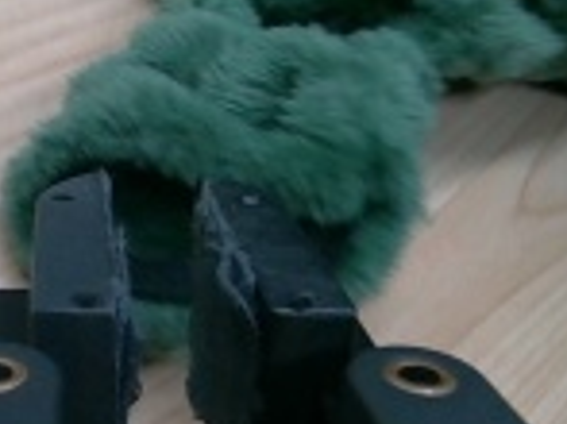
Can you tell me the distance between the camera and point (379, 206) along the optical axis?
0.130m

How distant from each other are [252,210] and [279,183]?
0.025 metres

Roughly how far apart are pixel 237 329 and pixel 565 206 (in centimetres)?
14.4

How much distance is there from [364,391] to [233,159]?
1.96 inches

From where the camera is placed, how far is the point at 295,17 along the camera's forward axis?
17.4 centimetres

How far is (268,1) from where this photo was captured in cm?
17.1

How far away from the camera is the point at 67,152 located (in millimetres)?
110

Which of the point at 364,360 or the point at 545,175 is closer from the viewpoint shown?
the point at 364,360

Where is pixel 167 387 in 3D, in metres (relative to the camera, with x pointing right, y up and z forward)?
(-0.016, -0.025, 0.117)

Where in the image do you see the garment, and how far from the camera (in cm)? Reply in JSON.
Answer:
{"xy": [333, 63], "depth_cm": 14.8}

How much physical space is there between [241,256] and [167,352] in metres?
0.041

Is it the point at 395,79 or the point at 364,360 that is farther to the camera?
the point at 395,79

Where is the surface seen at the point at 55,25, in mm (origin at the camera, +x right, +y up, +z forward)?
(-46, 38, 166)

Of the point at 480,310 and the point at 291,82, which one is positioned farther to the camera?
the point at 480,310

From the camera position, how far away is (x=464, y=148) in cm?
20.5

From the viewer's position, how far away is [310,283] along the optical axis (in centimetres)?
8.0

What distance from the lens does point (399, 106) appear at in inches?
5.64

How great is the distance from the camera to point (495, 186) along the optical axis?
0.201m
